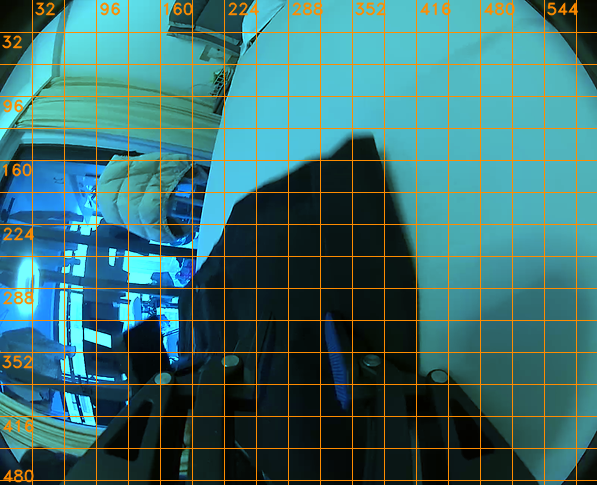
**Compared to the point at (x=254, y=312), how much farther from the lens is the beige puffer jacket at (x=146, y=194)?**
Taking the point at (x=254, y=312) as the reference, the beige puffer jacket at (x=146, y=194) is farther away by 75.3 cm.

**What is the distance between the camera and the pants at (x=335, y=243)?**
The pants at (x=335, y=243) appear at a camera distance of 12.7 cm.

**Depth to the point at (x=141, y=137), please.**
By my estimate, the point at (x=141, y=137) is 111.5 cm from the camera.

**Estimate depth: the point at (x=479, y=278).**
The point at (x=479, y=278) lies at roughly 6.9 cm from the camera.

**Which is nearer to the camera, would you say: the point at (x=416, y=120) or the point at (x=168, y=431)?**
Out of the point at (x=416, y=120) and the point at (x=168, y=431), closest to the camera is the point at (x=168, y=431).

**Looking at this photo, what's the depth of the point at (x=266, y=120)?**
The depth at the point at (x=266, y=120) is 27.8 cm.

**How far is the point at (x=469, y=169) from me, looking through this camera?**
From where the picture was taken, the point at (x=469, y=169) is about 7.5 cm away.

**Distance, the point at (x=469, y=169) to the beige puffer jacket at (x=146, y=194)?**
The real-world distance between the point at (x=469, y=169) and the beige puffer jacket at (x=146, y=194) is approximately 125.9 cm.

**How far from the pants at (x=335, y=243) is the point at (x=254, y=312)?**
Measured in 3D, the distance from the point at (x=254, y=312) to the pants at (x=335, y=243) is 10.9 cm.

